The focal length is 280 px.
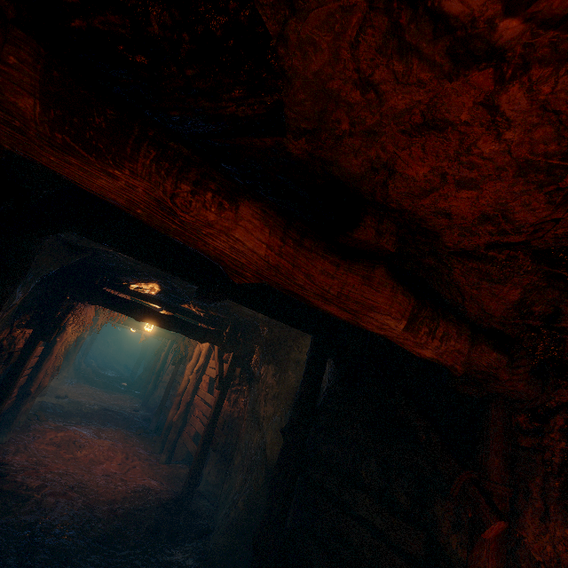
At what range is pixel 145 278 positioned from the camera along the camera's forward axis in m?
6.32

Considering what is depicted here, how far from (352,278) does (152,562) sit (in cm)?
610

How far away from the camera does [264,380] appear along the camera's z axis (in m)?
6.68

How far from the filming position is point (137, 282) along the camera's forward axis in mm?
6742

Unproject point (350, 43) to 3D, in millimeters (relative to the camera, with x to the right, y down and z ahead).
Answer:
(261, -949, 1123)

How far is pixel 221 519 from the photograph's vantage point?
215 inches

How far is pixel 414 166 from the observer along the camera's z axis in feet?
5.08

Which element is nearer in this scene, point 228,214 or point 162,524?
point 228,214

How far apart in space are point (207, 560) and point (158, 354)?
14.9m

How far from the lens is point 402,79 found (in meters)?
1.18

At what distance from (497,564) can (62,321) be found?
770 centimetres

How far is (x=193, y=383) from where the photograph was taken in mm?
9492

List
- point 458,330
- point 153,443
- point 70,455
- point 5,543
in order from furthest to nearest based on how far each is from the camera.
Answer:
point 153,443 > point 70,455 > point 5,543 > point 458,330

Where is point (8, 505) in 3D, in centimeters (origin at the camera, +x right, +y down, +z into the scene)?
(-475, 382, 489)

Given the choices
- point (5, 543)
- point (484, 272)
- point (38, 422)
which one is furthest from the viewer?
point (38, 422)

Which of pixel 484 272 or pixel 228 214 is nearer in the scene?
pixel 228 214

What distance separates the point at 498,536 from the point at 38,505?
22.9 feet

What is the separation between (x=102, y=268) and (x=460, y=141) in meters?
6.88

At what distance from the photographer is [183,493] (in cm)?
662

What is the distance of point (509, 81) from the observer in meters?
1.11

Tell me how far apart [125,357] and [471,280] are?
33.4 meters

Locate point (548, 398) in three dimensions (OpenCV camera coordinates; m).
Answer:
(2.12, 0.92, 2.28)

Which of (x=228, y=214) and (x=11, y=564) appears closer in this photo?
(x=228, y=214)
